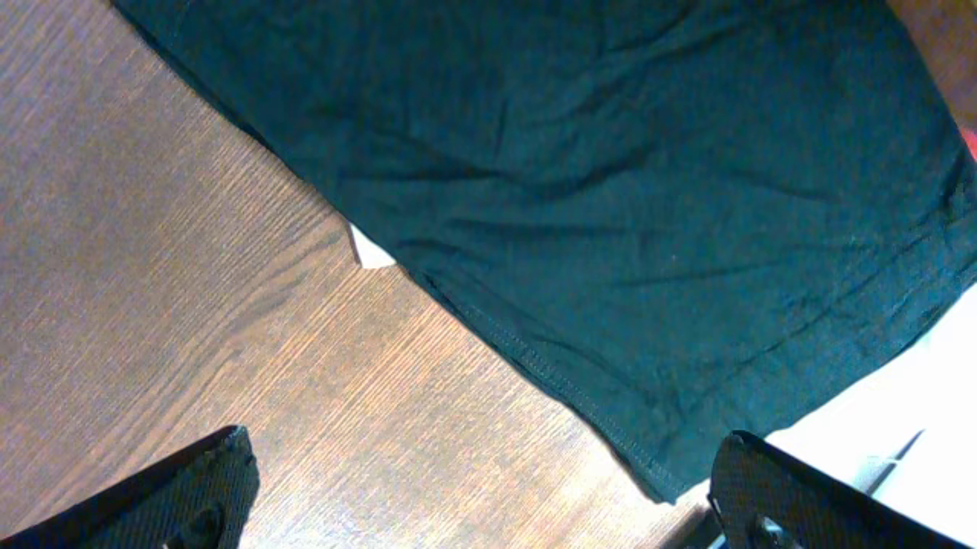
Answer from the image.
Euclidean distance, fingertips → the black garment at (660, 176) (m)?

0.256

